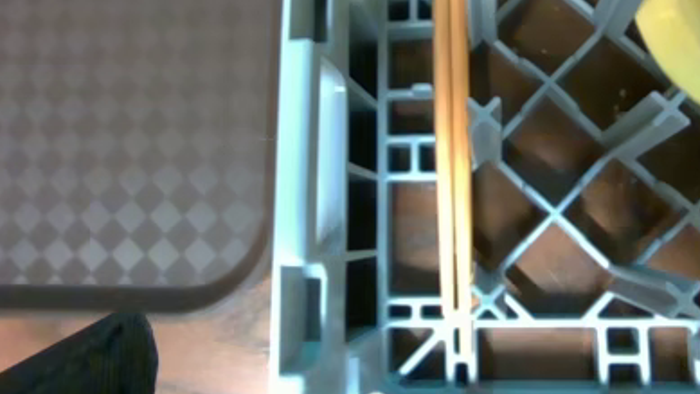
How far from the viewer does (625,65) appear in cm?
24.2

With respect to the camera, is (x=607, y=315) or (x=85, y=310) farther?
(x=85, y=310)

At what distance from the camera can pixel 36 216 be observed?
304 millimetres

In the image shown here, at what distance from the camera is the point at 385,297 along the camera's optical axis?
246 mm

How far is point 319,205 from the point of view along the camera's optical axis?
7.62 inches

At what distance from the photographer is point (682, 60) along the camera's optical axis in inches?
7.39

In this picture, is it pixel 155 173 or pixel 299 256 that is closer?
pixel 299 256

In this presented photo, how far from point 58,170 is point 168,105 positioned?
0.063 meters

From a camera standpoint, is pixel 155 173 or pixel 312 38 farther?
pixel 155 173

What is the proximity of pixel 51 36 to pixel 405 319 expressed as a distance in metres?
0.227

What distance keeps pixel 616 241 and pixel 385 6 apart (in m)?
0.144

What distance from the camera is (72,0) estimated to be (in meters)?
0.308

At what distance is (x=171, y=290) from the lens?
284mm

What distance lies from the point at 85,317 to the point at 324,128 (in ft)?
0.556

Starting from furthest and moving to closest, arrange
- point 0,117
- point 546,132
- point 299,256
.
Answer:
point 0,117, point 546,132, point 299,256

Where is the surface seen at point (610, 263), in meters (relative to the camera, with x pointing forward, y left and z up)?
(0.226, -0.105, -0.027)

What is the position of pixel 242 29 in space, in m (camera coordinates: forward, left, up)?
(0.285, 0.051, 0.081)

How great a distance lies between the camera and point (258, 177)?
27.8 centimetres

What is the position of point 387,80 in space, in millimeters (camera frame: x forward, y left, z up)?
(254, -17, 51)

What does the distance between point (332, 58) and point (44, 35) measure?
0.192m

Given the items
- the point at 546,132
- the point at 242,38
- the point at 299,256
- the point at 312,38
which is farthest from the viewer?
the point at 242,38

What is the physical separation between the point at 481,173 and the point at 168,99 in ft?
0.504

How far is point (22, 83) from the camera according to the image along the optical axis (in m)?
0.311
